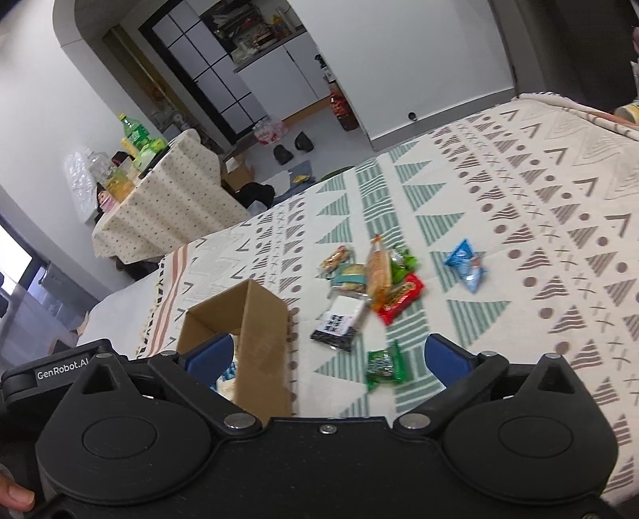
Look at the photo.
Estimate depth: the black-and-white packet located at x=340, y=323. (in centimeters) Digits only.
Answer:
37
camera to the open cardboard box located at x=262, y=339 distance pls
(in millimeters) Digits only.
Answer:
351
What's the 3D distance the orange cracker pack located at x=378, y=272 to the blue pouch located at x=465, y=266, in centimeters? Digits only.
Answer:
11
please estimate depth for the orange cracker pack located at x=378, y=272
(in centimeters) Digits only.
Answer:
37
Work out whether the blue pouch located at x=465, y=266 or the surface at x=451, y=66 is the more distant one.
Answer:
surface at x=451, y=66
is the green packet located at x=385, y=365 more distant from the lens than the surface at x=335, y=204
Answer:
Nope
